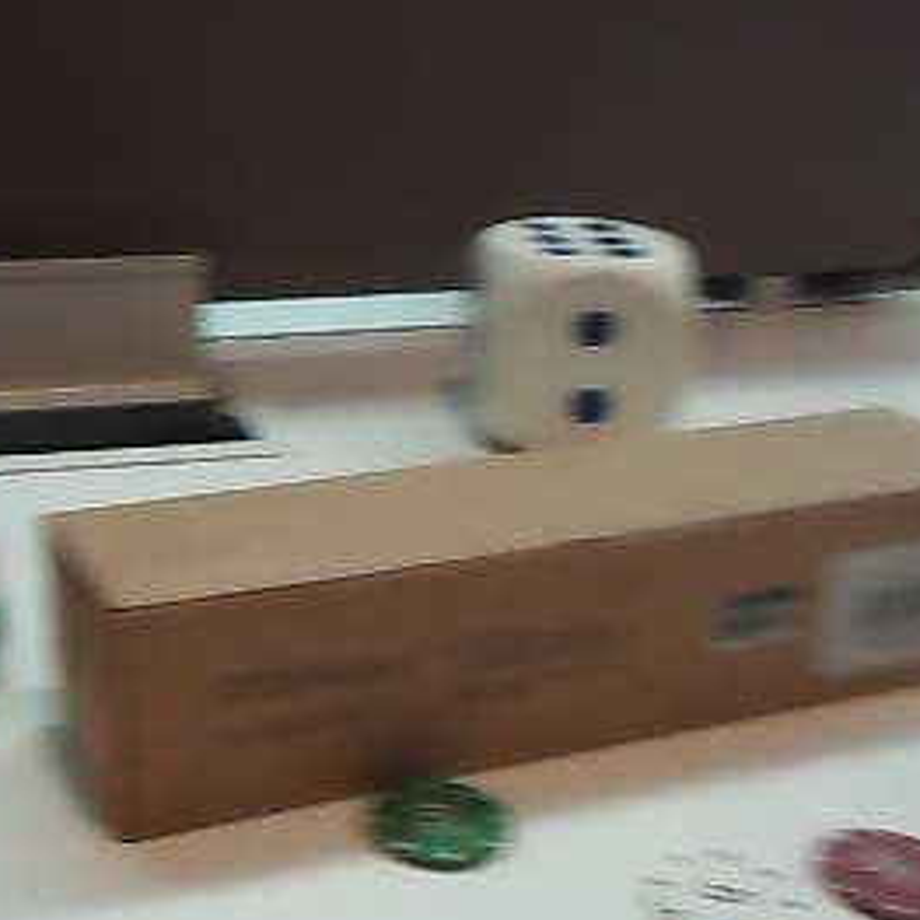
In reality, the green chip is 4 cm wide.
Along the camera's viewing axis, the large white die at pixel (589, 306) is 62 cm out.
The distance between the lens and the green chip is 41 cm.
